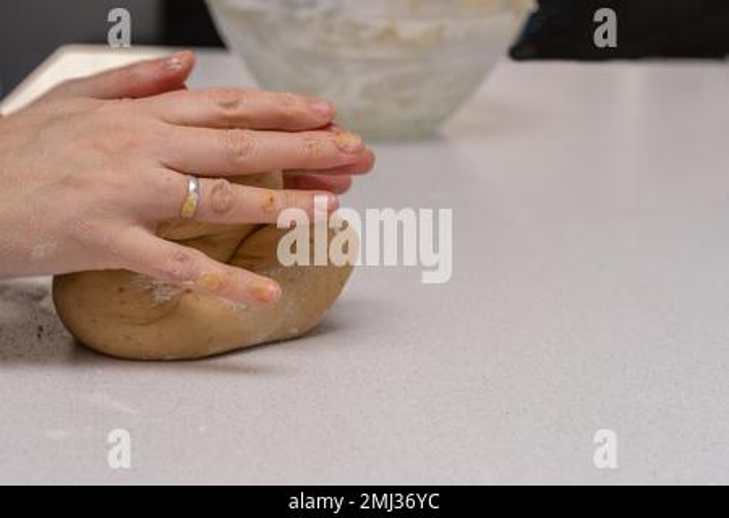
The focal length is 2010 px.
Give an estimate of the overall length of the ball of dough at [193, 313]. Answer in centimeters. about 12.0 cm
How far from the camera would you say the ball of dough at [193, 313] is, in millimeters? about 827 mm
